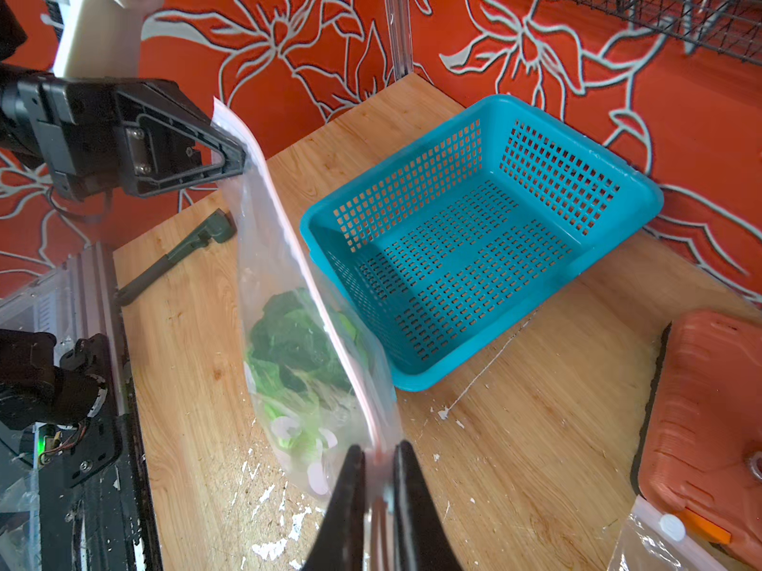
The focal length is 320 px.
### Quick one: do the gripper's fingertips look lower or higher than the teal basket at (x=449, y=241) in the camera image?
The gripper's fingertips are lower in the camera image.

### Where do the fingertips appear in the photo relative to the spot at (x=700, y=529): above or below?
The fingertips appear above the spot at (x=700, y=529) in the photo.

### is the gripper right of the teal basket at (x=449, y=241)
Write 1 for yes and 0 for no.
0

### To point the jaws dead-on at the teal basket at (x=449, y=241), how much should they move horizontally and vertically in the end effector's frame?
Go 100 mm to the right and 82 mm down.

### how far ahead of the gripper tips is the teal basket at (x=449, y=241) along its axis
Still 397 mm.

